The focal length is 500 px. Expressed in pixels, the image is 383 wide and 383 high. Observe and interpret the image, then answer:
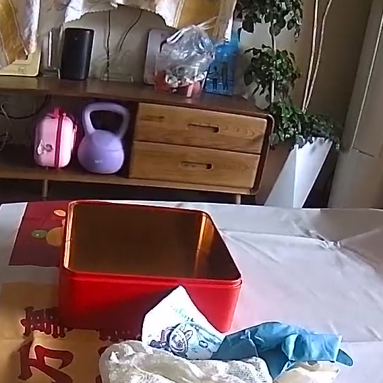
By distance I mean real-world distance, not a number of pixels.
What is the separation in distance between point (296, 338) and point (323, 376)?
3.8cm

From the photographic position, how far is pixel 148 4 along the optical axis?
1.808 m

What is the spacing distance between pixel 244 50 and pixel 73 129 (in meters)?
0.790

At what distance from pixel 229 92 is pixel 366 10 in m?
0.684

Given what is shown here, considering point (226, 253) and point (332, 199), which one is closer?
point (226, 253)

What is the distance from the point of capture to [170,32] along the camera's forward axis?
2009mm

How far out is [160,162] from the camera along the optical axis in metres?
1.852

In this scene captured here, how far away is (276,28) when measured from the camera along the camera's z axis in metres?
1.956

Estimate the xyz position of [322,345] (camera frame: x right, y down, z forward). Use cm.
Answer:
(10.8, 12.3, 38.8)

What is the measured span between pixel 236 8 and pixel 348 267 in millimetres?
1419

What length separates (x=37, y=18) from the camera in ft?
5.785

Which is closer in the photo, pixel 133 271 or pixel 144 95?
pixel 133 271

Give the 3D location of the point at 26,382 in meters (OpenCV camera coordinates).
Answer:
(-0.136, 0.152, 0.376)

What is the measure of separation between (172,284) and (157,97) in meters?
1.413

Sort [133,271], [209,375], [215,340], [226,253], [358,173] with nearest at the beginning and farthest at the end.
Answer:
[209,375]
[215,340]
[226,253]
[133,271]
[358,173]

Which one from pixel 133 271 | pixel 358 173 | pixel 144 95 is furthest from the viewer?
pixel 358 173

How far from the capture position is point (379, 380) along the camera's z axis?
453mm

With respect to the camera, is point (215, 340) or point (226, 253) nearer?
point (215, 340)

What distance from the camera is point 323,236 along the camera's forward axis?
31.20 inches

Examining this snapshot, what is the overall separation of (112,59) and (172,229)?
1.539m

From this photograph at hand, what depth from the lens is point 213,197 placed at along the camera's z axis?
6.898 ft

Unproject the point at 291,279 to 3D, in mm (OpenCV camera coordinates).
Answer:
(129, 111, 633)

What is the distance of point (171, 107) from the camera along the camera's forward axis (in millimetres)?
1793
